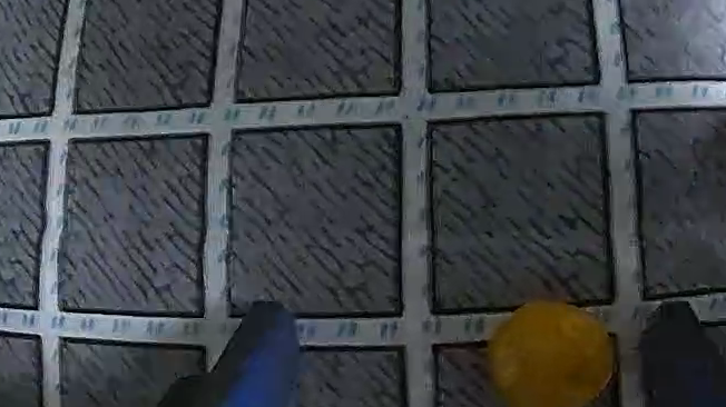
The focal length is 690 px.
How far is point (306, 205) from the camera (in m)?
0.129
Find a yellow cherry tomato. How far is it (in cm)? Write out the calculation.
Pixel: (549, 357)
Endpoints: (503, 399), (596, 319)
Size in pixels = √((596 − 503)² + (399 − 319)²) = 123 px
Real size ≈ 2.1 cm
Depth = focal length × real size ÷ size in pixels = 690 × 2.1 ÷ 123 = 11.8 cm
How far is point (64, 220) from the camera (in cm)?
12.8
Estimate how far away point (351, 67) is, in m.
0.137
